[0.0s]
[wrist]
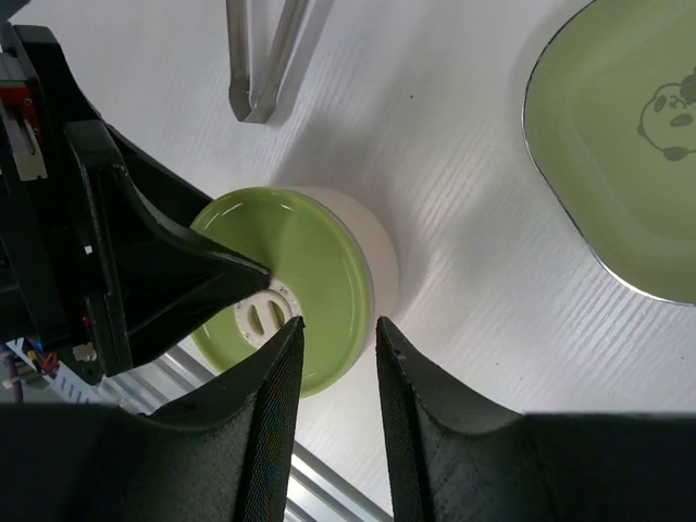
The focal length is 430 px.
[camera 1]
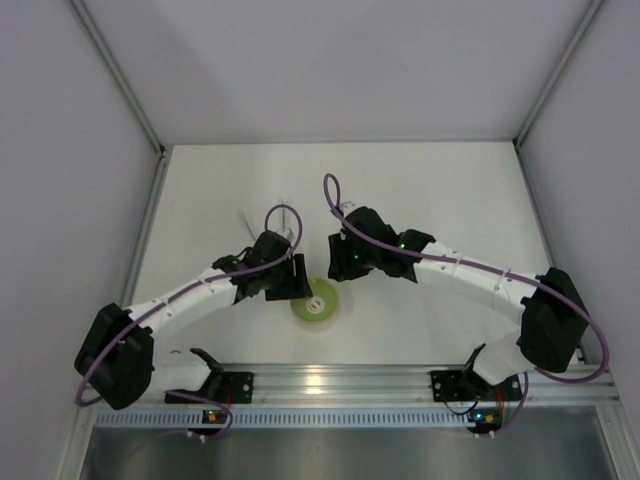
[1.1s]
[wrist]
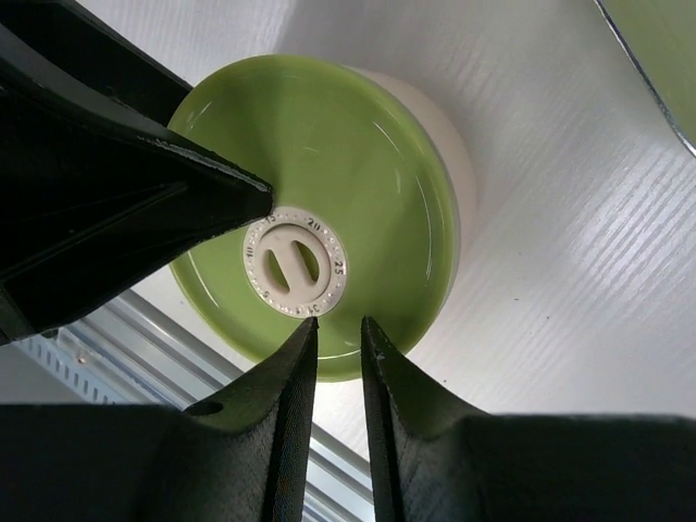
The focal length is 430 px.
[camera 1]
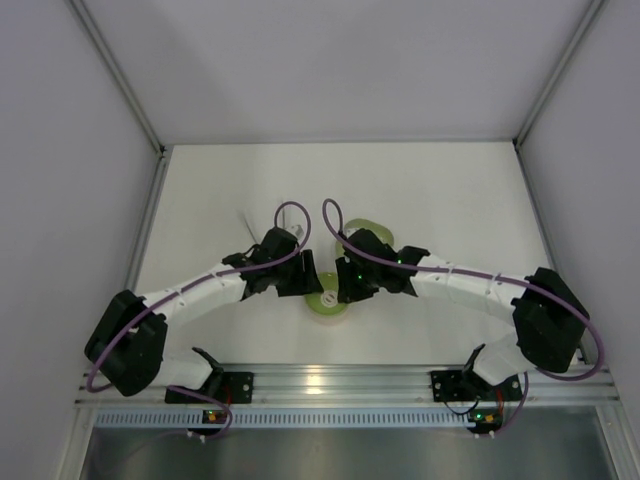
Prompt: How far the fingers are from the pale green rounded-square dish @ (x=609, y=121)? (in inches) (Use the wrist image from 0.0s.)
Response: 6.8 inches

